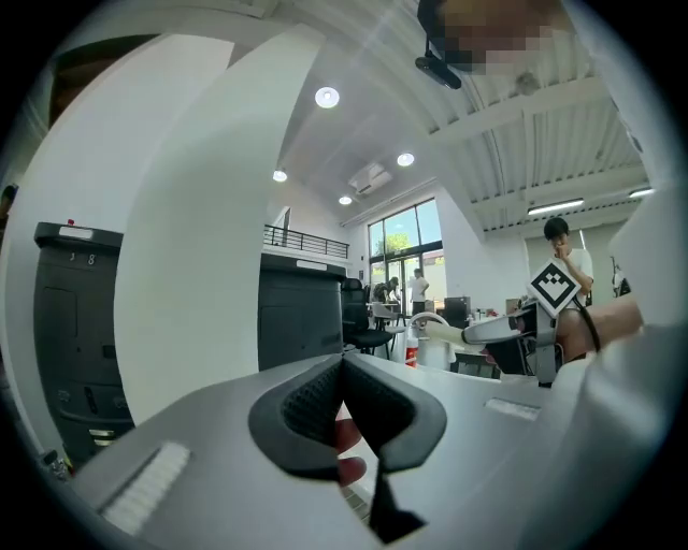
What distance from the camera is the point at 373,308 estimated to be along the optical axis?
7.729ft

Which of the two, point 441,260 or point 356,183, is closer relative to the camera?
point 441,260

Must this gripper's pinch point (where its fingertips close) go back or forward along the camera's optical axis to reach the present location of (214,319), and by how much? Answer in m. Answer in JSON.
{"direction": "forward", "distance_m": 0.070}

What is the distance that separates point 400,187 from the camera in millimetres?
5213

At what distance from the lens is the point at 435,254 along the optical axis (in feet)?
15.589

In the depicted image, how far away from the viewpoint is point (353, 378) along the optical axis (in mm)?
92

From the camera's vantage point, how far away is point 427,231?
16.440 feet

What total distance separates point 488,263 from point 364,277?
4560 mm

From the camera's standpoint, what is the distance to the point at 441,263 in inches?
181.20

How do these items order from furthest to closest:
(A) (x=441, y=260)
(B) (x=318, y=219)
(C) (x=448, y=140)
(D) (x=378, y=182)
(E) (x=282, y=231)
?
(B) (x=318, y=219)
(E) (x=282, y=231)
(D) (x=378, y=182)
(A) (x=441, y=260)
(C) (x=448, y=140)

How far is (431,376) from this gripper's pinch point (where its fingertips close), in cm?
5.5

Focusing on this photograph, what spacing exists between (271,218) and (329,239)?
256.8cm

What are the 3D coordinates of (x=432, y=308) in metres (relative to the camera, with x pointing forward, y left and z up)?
(4.216, -2.538, -0.990)

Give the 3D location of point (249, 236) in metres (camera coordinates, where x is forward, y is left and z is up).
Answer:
(0.222, 0.140, 0.056)

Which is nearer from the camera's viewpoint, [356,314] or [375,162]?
[356,314]

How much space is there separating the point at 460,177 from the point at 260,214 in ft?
9.007

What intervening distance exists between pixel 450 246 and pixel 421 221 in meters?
1.412

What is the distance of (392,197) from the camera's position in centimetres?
540.2

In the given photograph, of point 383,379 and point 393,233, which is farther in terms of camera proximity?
point 393,233

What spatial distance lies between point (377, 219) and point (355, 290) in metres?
5.218

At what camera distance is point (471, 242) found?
386.8 cm

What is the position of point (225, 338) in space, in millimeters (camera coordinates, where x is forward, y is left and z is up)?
(185, 161, -89)

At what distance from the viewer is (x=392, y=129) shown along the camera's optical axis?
3.393 m

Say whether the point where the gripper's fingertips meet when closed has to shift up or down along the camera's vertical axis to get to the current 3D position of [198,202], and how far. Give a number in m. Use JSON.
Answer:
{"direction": "up", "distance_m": 0.155}

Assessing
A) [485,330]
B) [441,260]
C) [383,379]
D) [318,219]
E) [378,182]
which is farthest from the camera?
[318,219]

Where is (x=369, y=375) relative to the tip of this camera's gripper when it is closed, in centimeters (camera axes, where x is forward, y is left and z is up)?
(-2.9, -0.6, -0.3)

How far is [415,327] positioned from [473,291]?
1.911m
